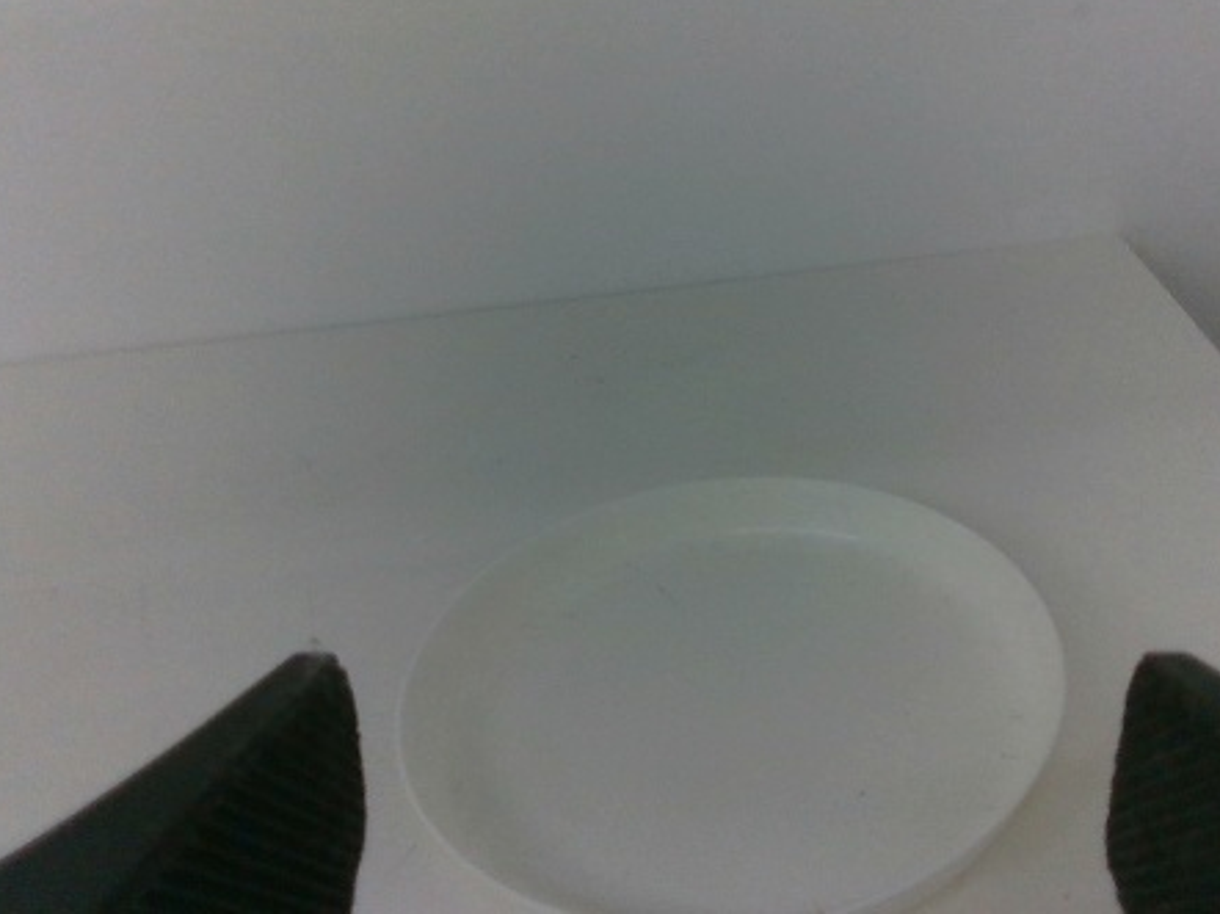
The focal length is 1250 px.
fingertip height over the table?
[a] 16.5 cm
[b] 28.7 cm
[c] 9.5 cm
a
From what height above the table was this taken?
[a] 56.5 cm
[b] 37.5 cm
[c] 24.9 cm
c
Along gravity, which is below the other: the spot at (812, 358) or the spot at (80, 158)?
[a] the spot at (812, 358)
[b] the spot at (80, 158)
a
